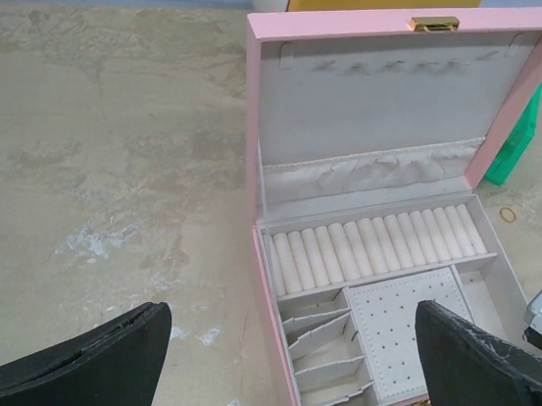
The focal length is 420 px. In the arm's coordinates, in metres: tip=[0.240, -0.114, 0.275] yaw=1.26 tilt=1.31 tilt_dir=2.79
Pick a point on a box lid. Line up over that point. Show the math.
Box lid: at (385, 103)
Where the gripper would land: (250, 399)
Error right in the picture: about 0.077 m
Error up in the picture: about 0.194 m
Picture right, in the arm's axes = (cos(yaw), sin(yaw)) = (cos(1.26), sin(1.26)) = (0.306, 0.952)
Picture up, in the arm's axes = (-sin(yaw), cos(yaw)) = (-0.952, 0.306)
Move = error right * picture right + error up * picture up = 0.077 * (0.306, 0.952) + 0.194 * (-0.952, 0.306) = (-0.161, 0.133) m
New position = tip + move = (0.240, -0.114) + (-0.161, 0.133) = (0.079, 0.019) m
Distance to move = sqrt((-0.161)^2 + 0.133^2) = 0.209 m
Lined up to begin with (within 0.02 m)? 0.209 >= 0.02, so no
